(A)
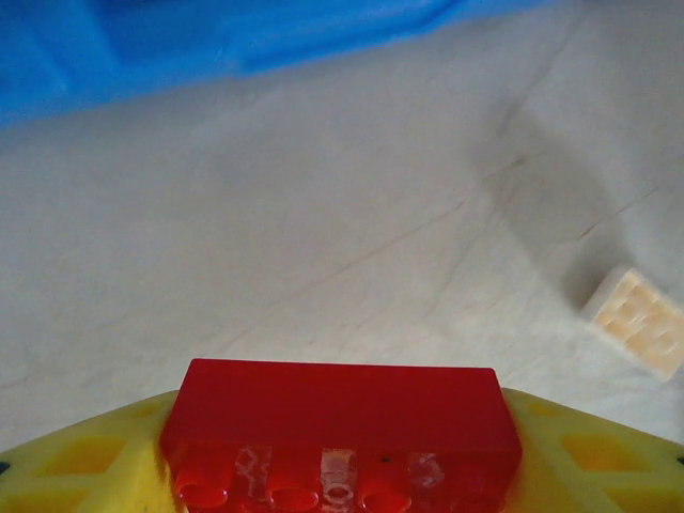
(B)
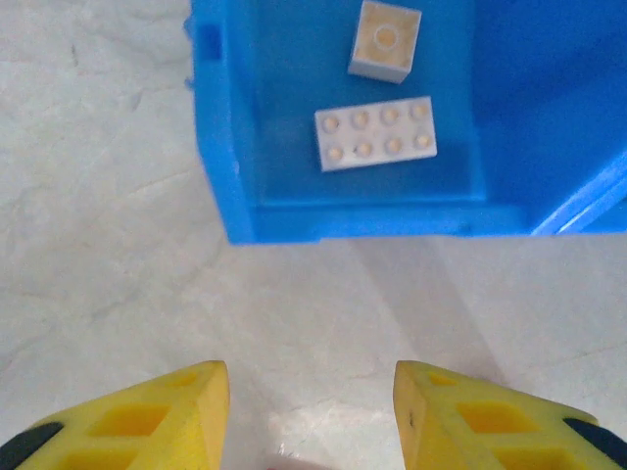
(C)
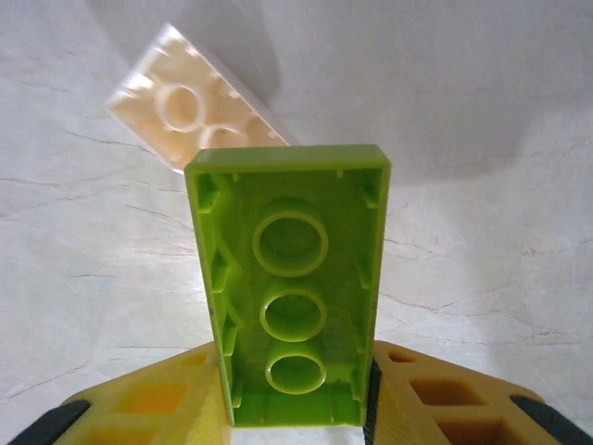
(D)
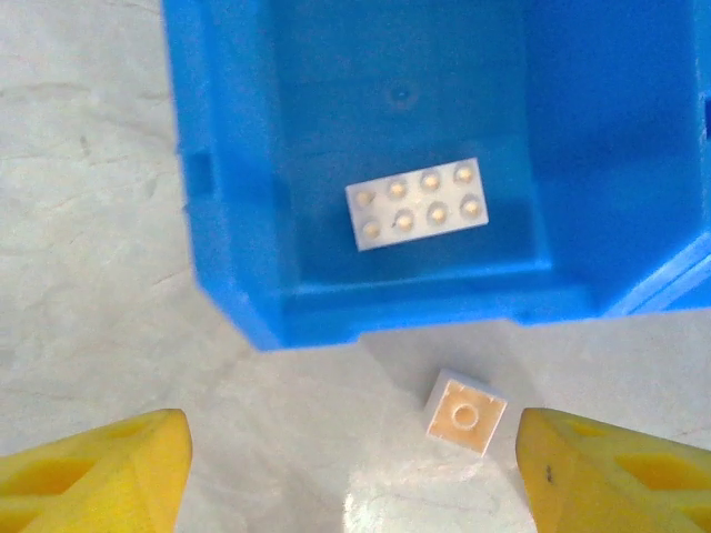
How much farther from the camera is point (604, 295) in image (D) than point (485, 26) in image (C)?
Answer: 50 mm.
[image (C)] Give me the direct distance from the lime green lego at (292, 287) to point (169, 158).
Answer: Roughly 64 mm.
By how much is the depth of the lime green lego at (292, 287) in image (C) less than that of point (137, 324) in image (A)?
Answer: 104 mm.
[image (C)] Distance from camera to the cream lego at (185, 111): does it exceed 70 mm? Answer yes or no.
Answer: Yes.
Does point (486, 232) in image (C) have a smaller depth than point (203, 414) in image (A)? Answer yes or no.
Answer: No.
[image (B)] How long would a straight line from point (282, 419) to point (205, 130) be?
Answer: Roughly 192 mm.
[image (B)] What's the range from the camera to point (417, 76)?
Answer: Roughly 225 mm.
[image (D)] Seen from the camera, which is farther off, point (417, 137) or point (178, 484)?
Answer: Point (417, 137).
